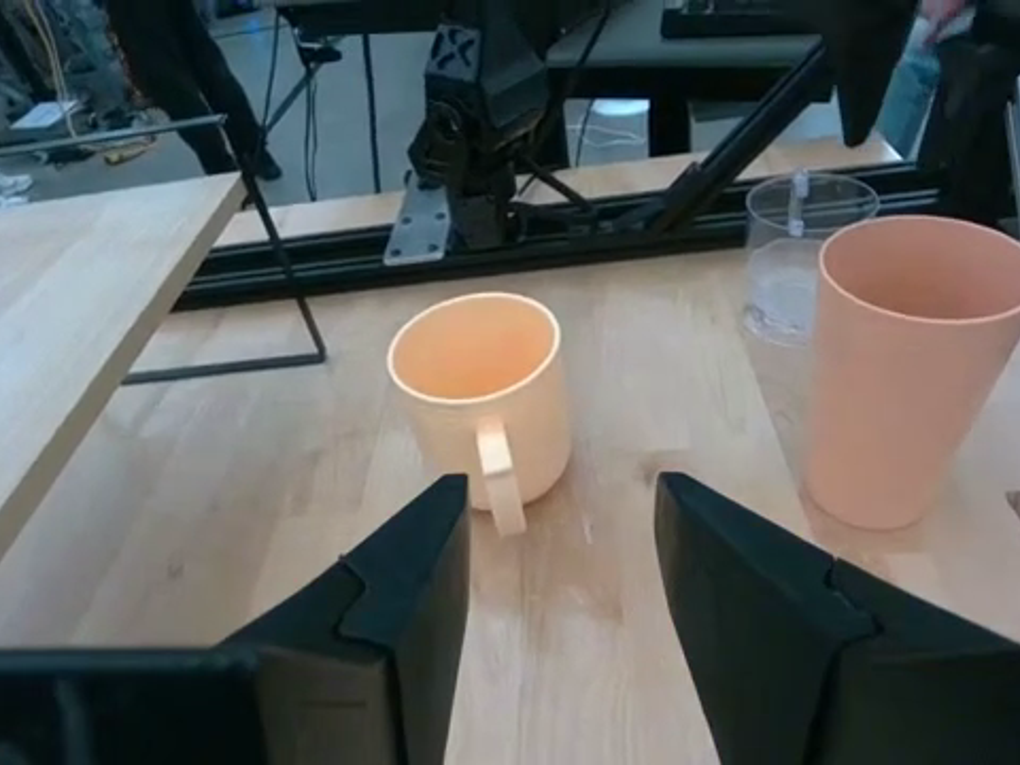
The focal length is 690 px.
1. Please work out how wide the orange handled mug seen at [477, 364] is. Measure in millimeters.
76
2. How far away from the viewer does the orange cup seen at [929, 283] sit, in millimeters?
294
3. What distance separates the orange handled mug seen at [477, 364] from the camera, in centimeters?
38
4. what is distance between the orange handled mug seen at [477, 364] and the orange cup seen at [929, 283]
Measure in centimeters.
22
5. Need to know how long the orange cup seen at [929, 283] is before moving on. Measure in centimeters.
14
